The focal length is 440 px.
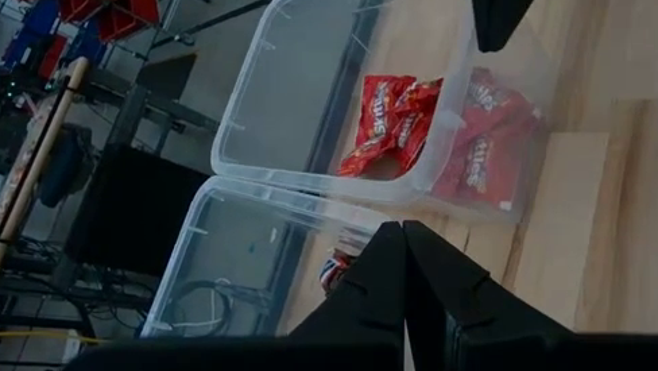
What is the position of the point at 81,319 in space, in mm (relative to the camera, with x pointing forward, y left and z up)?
(2898, 1572, -849)

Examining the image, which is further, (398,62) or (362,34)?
(362,34)

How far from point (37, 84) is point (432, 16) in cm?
272.5

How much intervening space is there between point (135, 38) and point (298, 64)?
4265mm

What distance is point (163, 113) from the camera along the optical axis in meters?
2.707

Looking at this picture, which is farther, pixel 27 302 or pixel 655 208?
pixel 27 302

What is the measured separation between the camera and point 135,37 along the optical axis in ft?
13.534

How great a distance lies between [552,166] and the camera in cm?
31.8

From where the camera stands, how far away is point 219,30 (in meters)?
3.330

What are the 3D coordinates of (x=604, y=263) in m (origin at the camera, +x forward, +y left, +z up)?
(0.273, -0.179, -0.051)

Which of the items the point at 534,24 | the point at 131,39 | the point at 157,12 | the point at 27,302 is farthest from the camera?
the point at 131,39

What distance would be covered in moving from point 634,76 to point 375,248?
1.006 feet

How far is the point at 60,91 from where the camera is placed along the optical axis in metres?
2.305

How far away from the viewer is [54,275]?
2354 millimetres

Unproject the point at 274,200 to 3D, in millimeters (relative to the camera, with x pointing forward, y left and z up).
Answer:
(311, 38, -10)

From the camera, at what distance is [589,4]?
33.5 cm

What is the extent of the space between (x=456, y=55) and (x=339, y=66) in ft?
0.970

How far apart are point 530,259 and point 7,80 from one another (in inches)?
116.65

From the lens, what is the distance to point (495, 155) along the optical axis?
0.305 metres

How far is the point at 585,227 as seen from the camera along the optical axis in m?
0.288

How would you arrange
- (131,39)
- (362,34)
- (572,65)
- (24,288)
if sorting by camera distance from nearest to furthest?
1. (572,65)
2. (362,34)
3. (24,288)
4. (131,39)

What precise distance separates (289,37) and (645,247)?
0.349m

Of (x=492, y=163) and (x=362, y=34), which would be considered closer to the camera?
(x=492, y=163)
